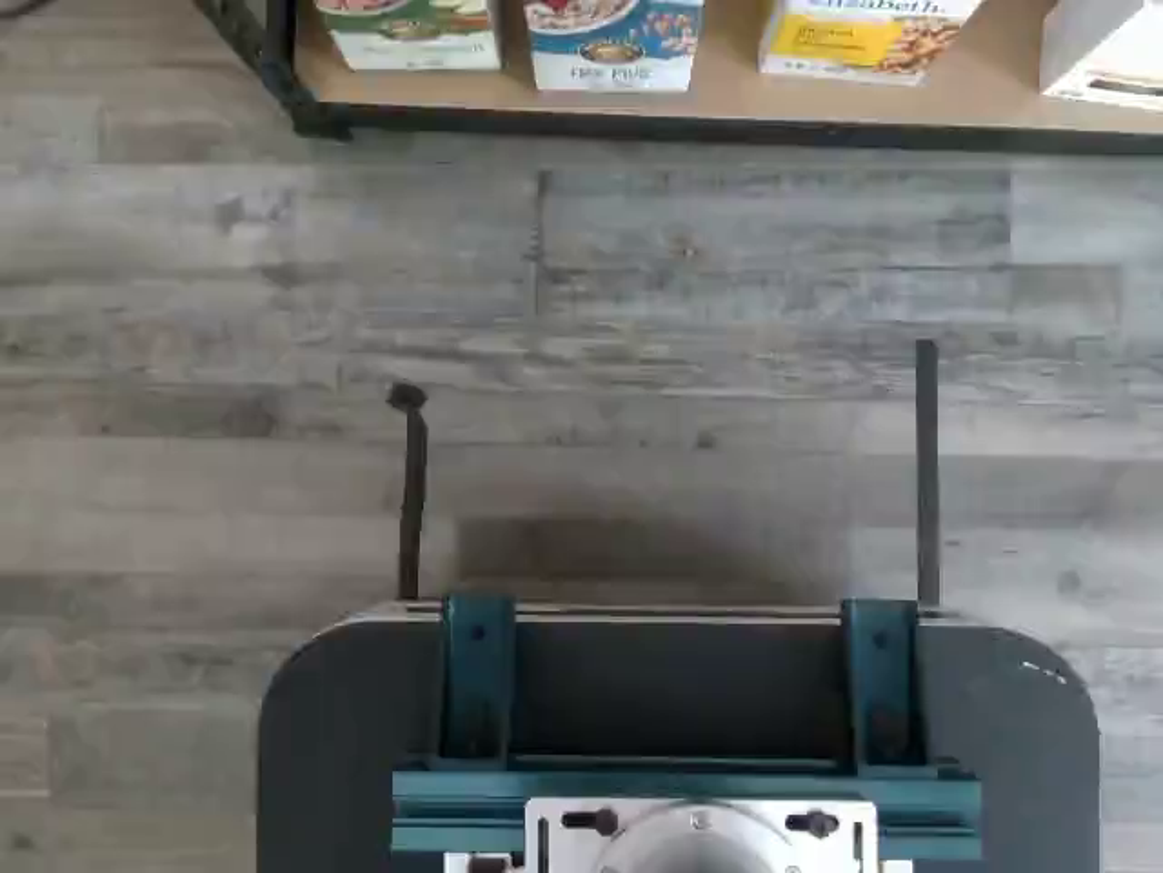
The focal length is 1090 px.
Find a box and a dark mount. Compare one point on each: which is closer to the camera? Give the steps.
Box: pixel (613, 40), depth ≈ 81.2 cm
Dark mount: pixel (682, 730), depth ≈ 66.3 cm
Compare the depths: 66.3 < 81.2
Answer: dark mount
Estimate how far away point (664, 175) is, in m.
0.992
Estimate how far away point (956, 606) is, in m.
0.983
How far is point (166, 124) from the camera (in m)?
1.008
